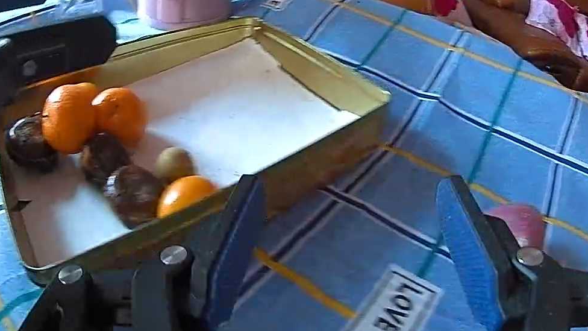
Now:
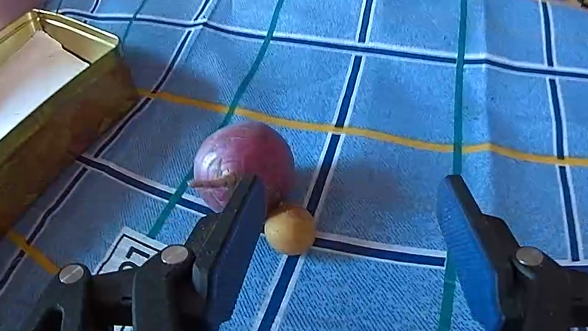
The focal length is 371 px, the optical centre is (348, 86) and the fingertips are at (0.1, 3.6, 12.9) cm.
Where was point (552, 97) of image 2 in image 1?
out of view
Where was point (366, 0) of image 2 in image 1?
[567, 121]
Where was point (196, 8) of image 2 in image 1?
[425, 80]
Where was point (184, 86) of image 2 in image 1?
[424, 151]
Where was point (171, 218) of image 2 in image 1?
[435, 264]
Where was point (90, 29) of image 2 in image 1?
[344, 70]
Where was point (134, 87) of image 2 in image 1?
[378, 138]
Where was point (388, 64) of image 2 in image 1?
[577, 176]
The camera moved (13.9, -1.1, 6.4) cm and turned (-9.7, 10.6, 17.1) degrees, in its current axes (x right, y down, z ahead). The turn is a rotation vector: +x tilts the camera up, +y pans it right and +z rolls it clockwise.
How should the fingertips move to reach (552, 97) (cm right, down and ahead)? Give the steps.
Match in image 1: out of view, so can't triangulate
Depth: about 24.7 cm
Right of the camera: about 15.2 cm
Down from the camera: about 0.8 cm
From the fingertips = (right, down, depth) - fingertips = (15.2, 0.8, 24.7) - (0.1, 3.6, 12.9) = (15.1, -2.8, 11.8) cm
Between the fingers? no
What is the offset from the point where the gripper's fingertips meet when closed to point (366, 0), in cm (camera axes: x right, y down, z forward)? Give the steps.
Match in image 1: (567, 121)
Lens distortion: too large to triangulate
Depth: about 29.8 cm
Right of the camera = (x - centre x) * depth / focal length = (366 - 348) * 29.8 / 371 = 1.4 cm
Down from the camera = (y - centre y) * depth / focal length = (0 - 86) * 29.8 / 371 = -6.9 cm
From the fingertips = (right, down, depth) - fingertips = (1.4, -6.9, 29.8) - (0.1, 3.6, 12.9) = (1.3, -10.5, 16.9) cm
Between the fingers? no
